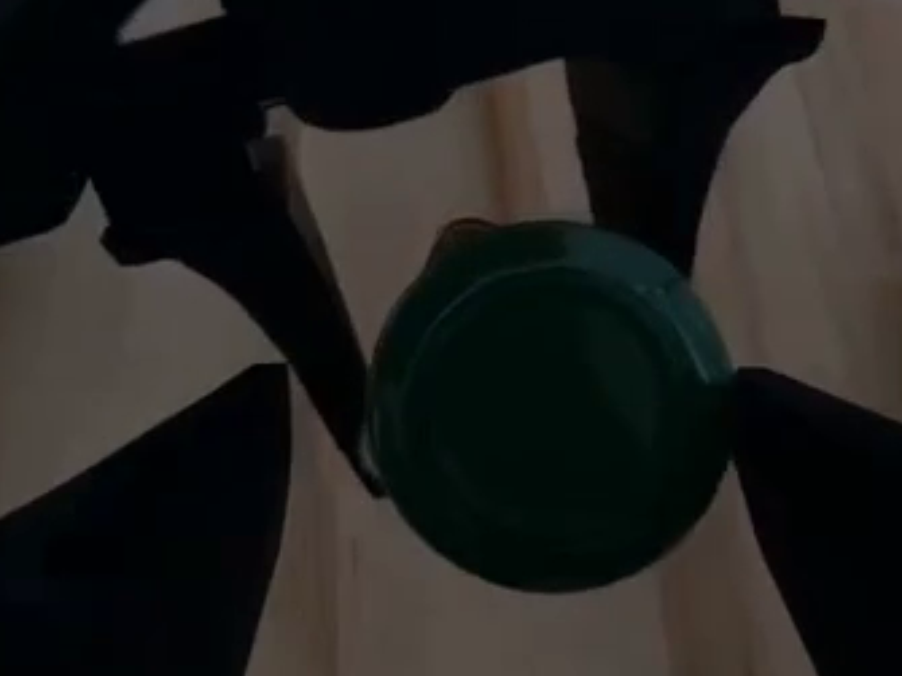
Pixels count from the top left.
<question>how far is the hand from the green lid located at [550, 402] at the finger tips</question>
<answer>0.004 m</answer>
